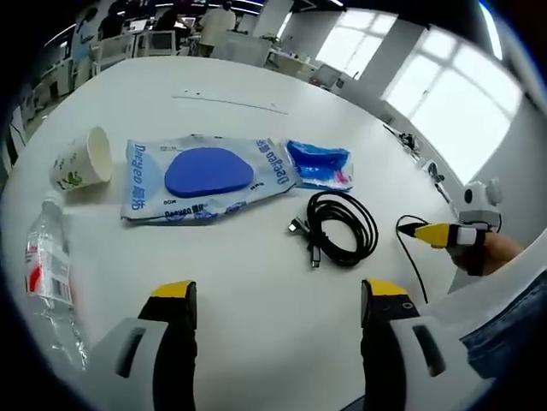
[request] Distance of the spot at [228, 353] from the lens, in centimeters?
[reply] around 10.6 centimeters
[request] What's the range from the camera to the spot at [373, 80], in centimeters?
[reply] around 208.8 centimeters
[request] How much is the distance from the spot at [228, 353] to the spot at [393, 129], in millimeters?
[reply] around 1757 millimeters
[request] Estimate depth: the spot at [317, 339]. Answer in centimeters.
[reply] around 13.9 centimeters
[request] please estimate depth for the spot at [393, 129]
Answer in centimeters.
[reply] around 127.5 centimeters
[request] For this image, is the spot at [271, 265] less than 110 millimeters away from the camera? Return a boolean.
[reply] false
